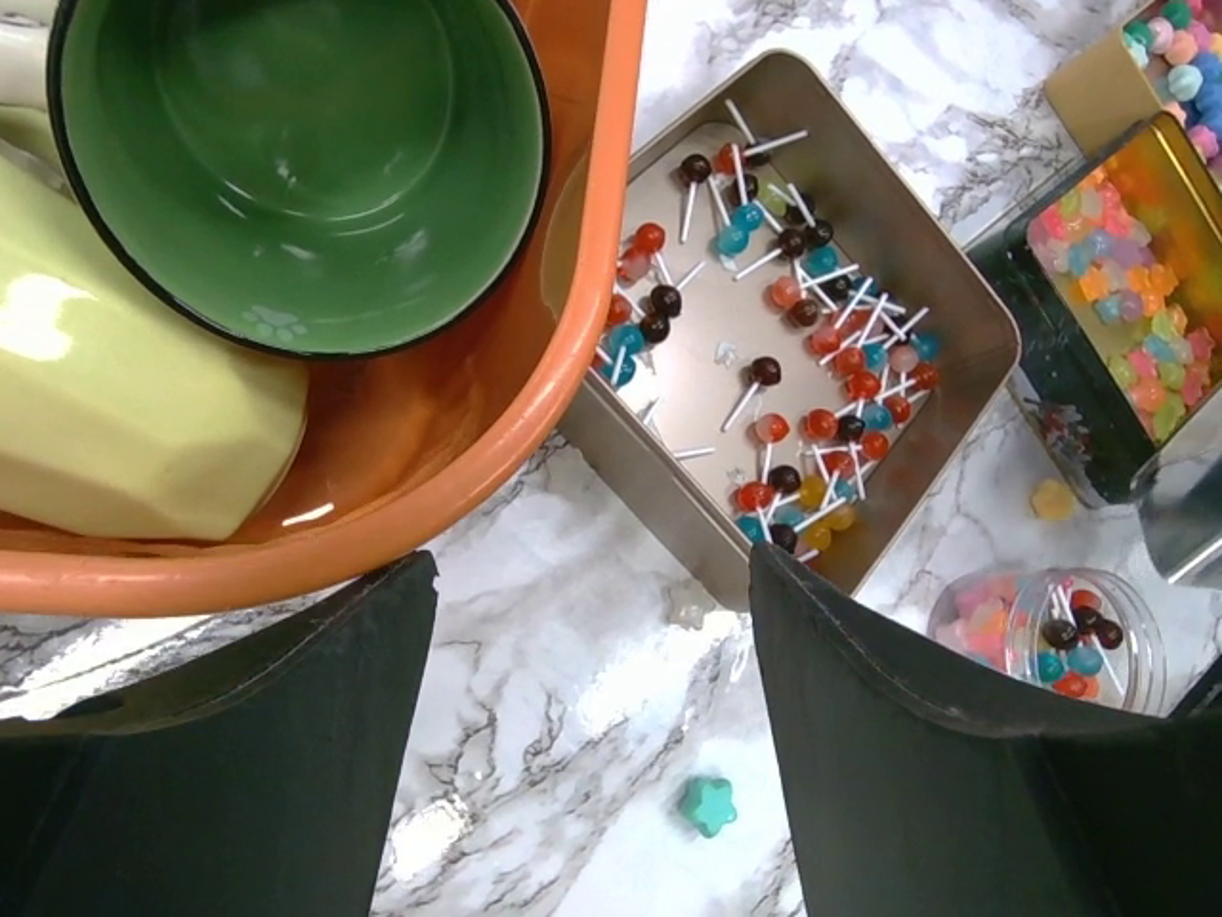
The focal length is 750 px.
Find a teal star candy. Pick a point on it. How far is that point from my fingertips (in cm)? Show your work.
Where the fingertips would meet: pixel (583, 562), depth ≈ 14.9 cm
Teal star candy: pixel (707, 805), depth ≈ 30.2 cm
Ahead = object depth - fingertip depth = 30.2 - 14.9 = 15.3 cm
Right of the fingertips ≈ 4.3 cm
Down from the fingertips ≈ 11.8 cm
Distance = √(ahead² + right² + down²) = √(15.3² + 4.3² + 11.8²) = 19.8 cm
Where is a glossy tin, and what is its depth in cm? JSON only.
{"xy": [1127, 325], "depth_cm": 45.7}
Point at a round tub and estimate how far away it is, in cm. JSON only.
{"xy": [1049, 640], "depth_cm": 34.3}
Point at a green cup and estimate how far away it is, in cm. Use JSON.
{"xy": [296, 161], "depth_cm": 24.4}
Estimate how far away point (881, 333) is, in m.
0.378
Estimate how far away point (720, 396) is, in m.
0.349
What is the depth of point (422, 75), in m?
0.241
